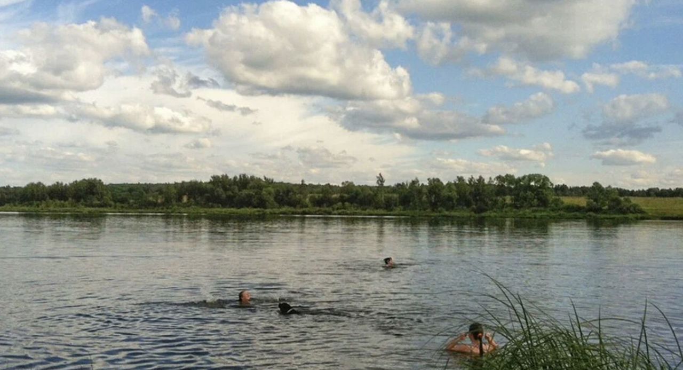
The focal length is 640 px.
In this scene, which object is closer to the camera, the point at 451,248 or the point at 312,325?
the point at 312,325

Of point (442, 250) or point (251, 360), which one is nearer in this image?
point (251, 360)

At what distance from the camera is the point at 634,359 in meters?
8.44

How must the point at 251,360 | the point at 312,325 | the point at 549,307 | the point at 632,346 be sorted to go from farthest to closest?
the point at 549,307 → the point at 312,325 → the point at 251,360 → the point at 632,346

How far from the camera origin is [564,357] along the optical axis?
9016mm

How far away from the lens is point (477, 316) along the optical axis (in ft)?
84.5

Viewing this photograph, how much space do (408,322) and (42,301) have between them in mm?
16871

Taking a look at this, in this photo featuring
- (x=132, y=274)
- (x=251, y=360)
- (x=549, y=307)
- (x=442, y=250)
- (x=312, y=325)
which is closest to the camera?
(x=251, y=360)

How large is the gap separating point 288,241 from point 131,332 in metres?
47.4

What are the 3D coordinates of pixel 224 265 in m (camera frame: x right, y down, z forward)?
(-8.43, 5.80, 46.41)

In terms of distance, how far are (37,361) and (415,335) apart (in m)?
12.3

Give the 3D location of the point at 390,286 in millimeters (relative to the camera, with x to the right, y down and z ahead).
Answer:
(2740, 5657, 35781)

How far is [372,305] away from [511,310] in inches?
245

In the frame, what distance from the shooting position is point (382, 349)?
68.7ft

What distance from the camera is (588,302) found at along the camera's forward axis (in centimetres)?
3111

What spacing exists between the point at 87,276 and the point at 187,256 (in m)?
14.1

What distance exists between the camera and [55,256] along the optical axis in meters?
50.1

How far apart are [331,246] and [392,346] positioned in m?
43.5

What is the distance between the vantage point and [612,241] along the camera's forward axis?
248 ft

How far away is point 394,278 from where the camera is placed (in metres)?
39.8

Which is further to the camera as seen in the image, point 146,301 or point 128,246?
point 128,246

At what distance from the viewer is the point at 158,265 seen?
151 ft

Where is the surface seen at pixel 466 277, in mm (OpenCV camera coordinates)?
(7813, 5797, 40250)
